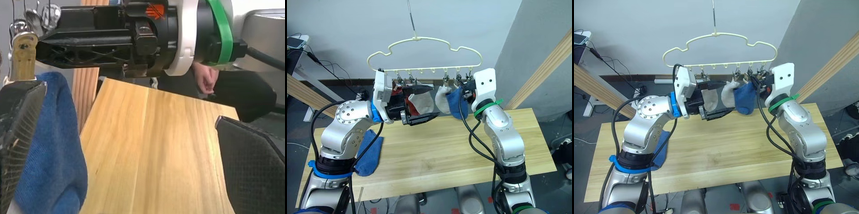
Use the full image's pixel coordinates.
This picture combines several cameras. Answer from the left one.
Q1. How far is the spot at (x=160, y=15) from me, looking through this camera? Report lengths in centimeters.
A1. Roughly 18.2 centimeters from the viewpoint.

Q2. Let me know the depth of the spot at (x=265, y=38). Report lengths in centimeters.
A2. That's 20.6 centimeters.

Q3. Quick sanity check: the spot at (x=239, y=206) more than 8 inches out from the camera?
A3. no

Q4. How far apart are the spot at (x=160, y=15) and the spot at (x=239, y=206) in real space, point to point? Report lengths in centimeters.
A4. About 13.0 centimeters.

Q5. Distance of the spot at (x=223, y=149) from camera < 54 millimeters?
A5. no

